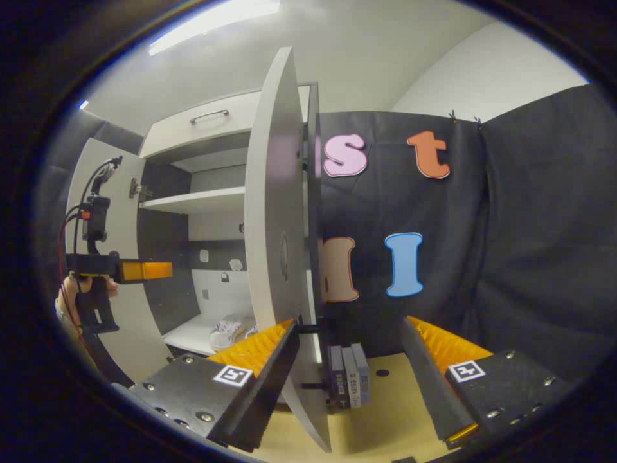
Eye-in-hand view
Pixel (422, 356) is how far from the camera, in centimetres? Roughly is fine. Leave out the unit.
8

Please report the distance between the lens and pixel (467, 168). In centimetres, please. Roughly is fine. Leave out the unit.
66

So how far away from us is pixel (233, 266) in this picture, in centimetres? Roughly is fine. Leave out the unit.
68

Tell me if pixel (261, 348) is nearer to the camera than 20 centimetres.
yes

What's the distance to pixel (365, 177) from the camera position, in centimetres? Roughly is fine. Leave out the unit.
79

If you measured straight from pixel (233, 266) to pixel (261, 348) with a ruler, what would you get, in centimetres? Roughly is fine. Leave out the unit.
62

